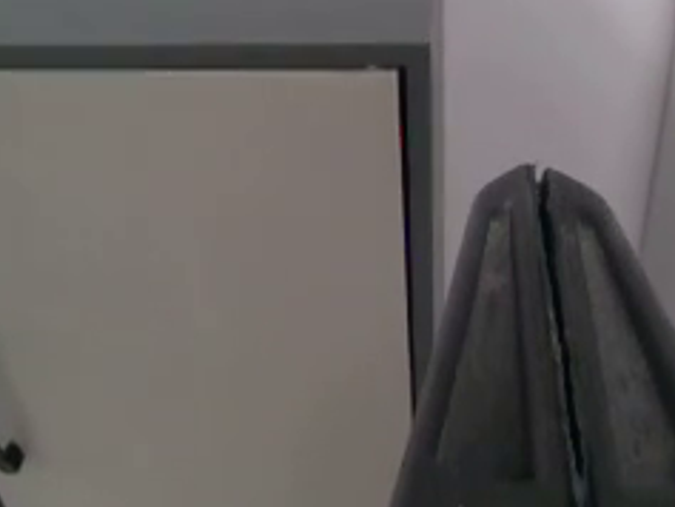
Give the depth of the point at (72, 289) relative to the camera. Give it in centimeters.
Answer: I'd say 45.9 cm.
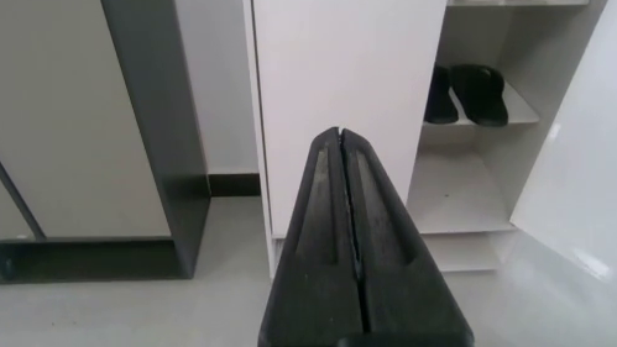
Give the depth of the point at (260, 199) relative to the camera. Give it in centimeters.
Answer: I'd say 104.4 cm.
